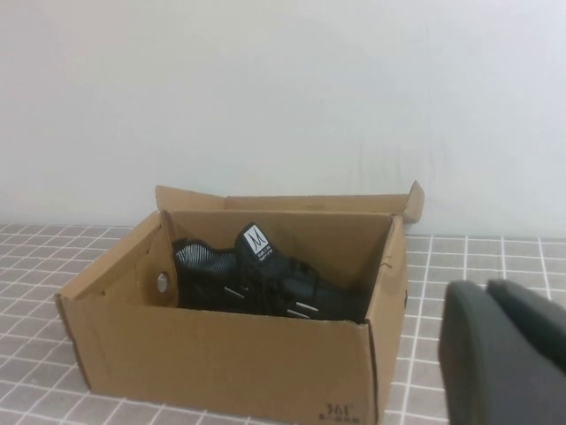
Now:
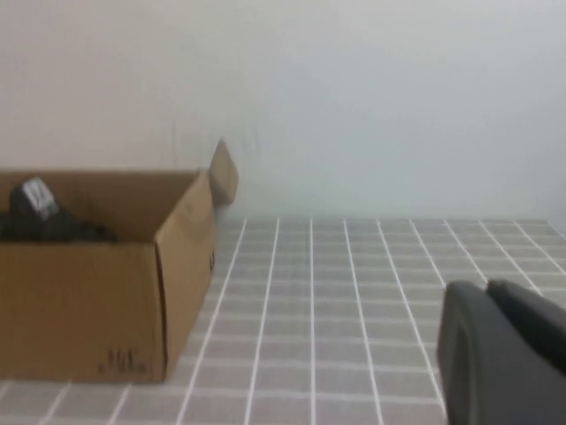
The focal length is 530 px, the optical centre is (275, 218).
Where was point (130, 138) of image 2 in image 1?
[320, 161]
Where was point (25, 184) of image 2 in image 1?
[246, 232]
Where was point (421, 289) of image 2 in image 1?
out of view
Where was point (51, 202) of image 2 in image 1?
[266, 245]
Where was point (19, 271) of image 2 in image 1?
[257, 335]
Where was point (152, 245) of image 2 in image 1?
[366, 325]
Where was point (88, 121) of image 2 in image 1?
[283, 147]
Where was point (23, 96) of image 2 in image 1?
[228, 127]
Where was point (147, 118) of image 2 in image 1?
[335, 142]
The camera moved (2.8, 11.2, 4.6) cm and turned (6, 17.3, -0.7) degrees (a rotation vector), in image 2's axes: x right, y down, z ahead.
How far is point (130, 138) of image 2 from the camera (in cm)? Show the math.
Match in image 1: (320, 161)
Lens distortion: small
With the camera's turn undone = (320, 161) rotated by (-6, -17.3, 0.7) degrees = (158, 216)
Shift in y = 216 − 138 = 78 px
Pixels from centre = 216 − 218 = -2 px
Depth = (focal length × move down − pixels from centre × move ahead) / shift = (530 × 11.2 − (-2) × 4.6) / 78 = (5936 − (-9.2)) / 78 = 5945.2 / 78 = 76.2 cm
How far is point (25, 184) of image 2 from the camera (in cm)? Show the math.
Match in image 1: (246, 232)
Lens distortion: small
With the camera's turn undone = (246, 232) rotated by (-6, -17.3, 0.7) degrees = (76, 290)
Shift in y = 290 − 184 = 106 px
Pixels from centre = 290 − 218 = 72 px
Depth = (focal length × move down − pixels from centre × move ahead) / shift = (530 × 11.2 − 72 × 4.6) / 106 = (5936 − 331.2) / 106 = 5604.8 / 106 = 52.9 cm
